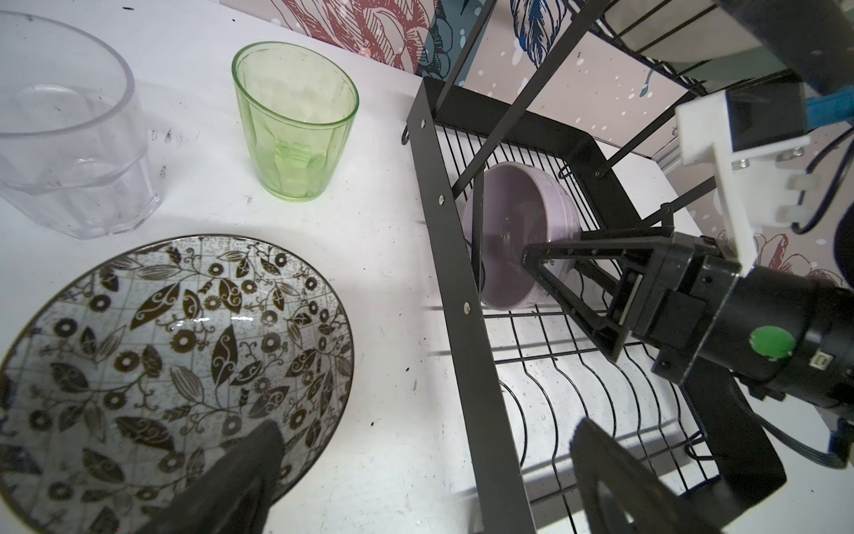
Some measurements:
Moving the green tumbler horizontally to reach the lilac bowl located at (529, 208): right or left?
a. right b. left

a. right

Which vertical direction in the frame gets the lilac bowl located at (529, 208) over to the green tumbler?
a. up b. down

a. up

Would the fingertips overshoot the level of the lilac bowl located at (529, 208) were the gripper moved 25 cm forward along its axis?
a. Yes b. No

a. Yes

